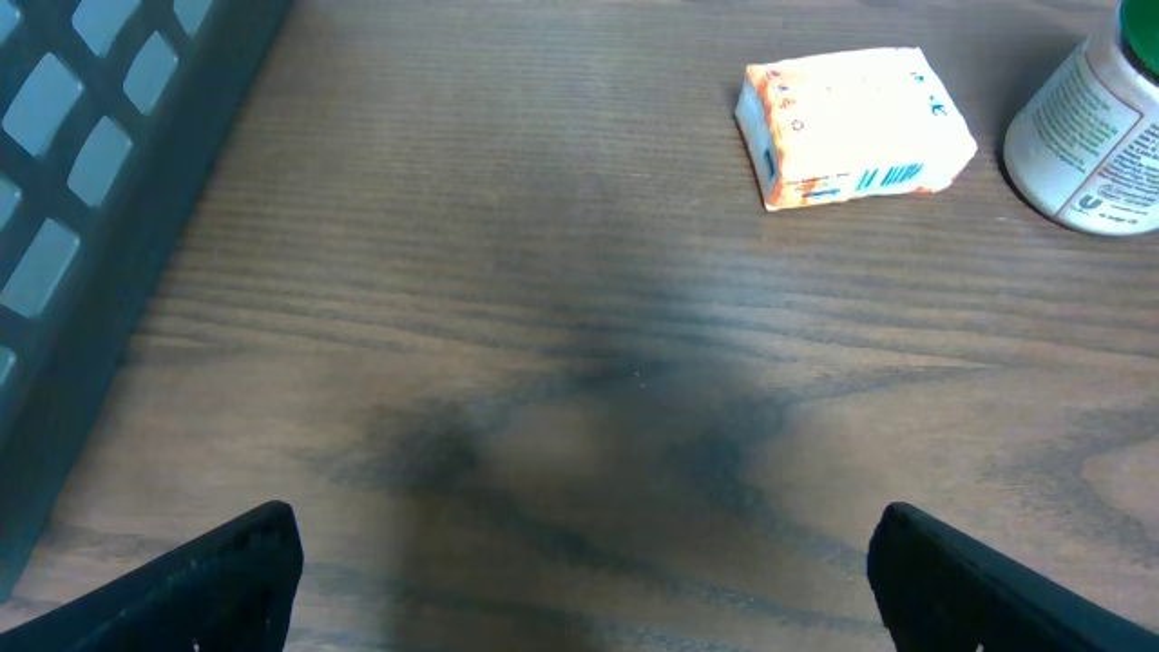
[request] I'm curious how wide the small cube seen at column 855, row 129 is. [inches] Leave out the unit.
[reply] 3.0
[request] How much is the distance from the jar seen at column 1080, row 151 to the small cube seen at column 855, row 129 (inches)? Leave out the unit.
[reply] 3.1
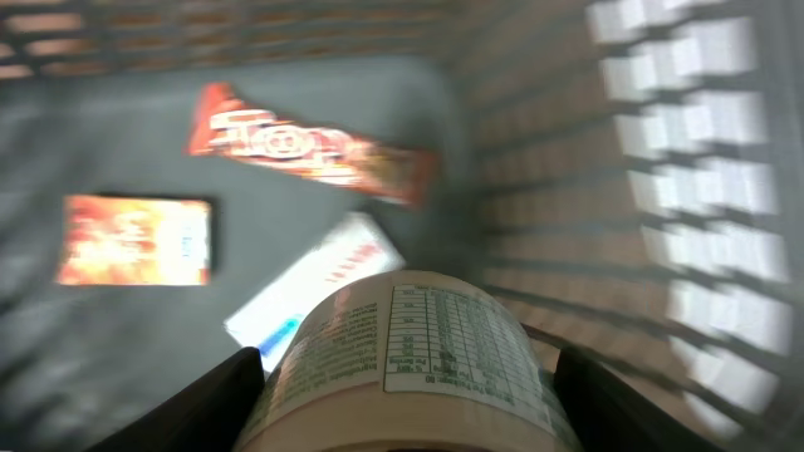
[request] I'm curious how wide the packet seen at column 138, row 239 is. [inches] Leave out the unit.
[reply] 2.0
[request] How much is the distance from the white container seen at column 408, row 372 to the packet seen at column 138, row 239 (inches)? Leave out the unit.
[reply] 9.3
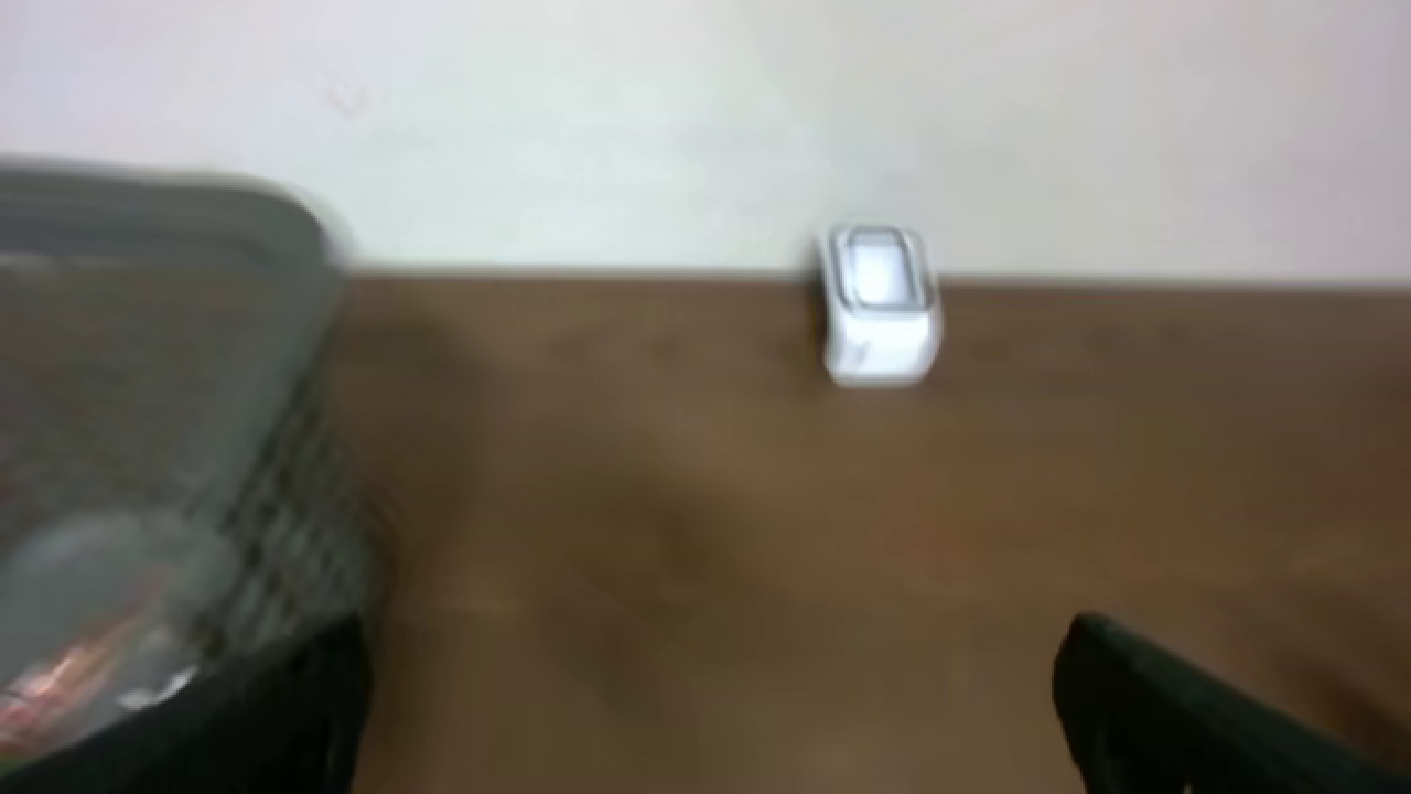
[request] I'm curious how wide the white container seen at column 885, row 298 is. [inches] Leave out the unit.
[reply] 3.9
